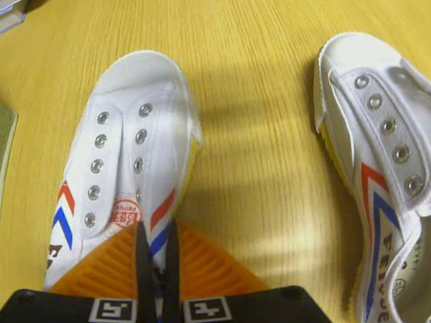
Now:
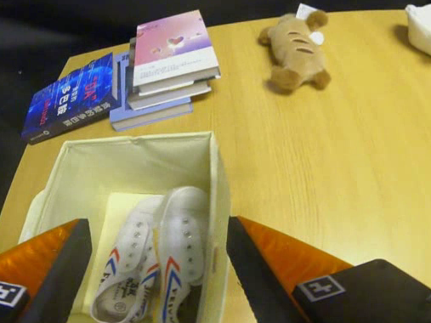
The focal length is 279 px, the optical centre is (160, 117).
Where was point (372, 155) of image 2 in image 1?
[252, 42]
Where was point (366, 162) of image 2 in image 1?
[238, 54]
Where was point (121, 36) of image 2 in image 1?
out of view
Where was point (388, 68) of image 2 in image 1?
out of view
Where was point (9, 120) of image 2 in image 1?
out of view
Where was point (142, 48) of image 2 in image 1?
out of view
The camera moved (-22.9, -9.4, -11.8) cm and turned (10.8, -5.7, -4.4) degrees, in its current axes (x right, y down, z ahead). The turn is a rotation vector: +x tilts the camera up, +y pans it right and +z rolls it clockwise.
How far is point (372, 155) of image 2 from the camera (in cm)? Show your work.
Same point in image 1: (252, 42)
Lens distortion: too large to triangulate
Depth ≈ 34.6 cm
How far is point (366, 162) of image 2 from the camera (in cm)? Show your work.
Same point in image 1: (238, 54)
Lens distortion: too large to triangulate
Depth ≈ 34.3 cm
